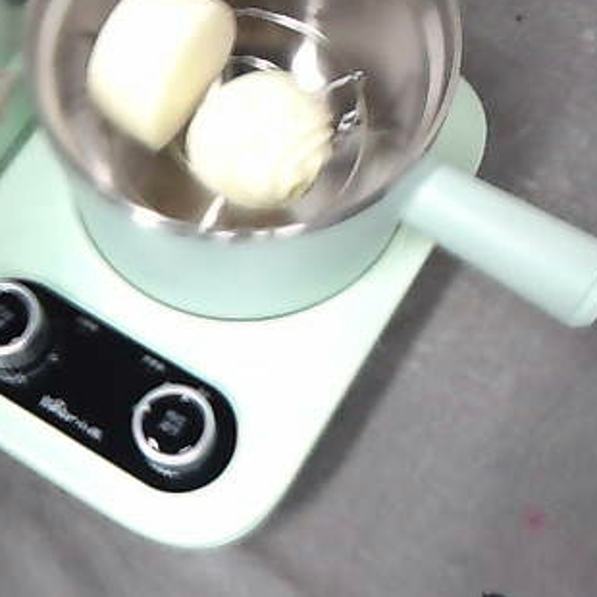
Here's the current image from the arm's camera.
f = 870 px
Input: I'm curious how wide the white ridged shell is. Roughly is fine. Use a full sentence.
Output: The span of the white ridged shell from edge to edge is 5 centimeters.
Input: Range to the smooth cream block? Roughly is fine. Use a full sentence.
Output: The image puts the smooth cream block at a depth of 33 centimeters.
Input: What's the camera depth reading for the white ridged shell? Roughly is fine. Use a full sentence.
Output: Along the camera's viewing axis, the white ridged shell is 33 centimeters out.
